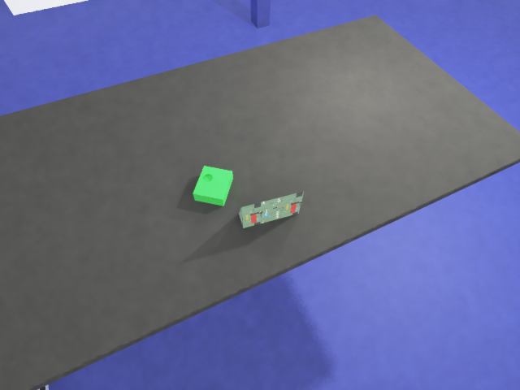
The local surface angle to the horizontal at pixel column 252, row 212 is 90 deg.
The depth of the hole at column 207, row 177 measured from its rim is 0.7 cm.
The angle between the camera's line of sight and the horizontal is 58 deg.
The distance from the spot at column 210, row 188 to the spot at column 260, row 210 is 14.5 cm.
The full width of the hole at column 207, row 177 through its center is 2.3 cm.
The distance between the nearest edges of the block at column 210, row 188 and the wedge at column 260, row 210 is 4.1 cm.
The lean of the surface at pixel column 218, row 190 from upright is 90 deg.
